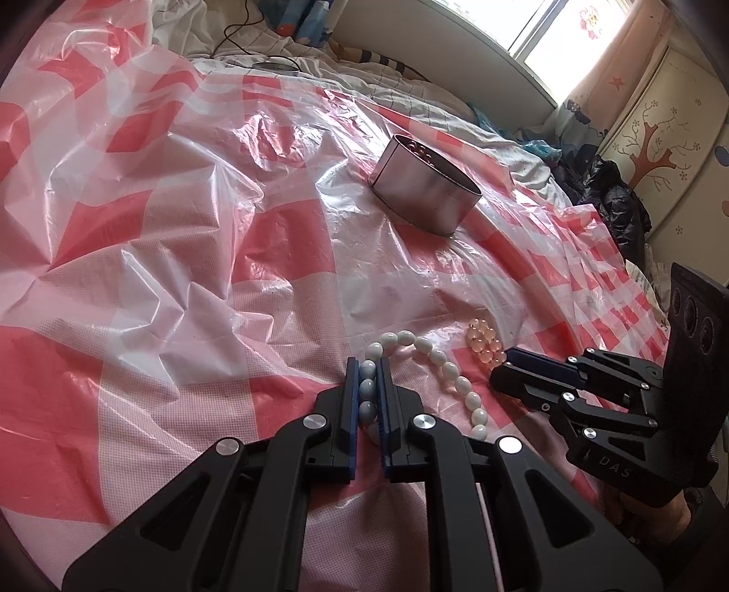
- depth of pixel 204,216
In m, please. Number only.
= 0.125
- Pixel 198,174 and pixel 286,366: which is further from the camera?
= pixel 198,174
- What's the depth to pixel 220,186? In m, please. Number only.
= 0.145
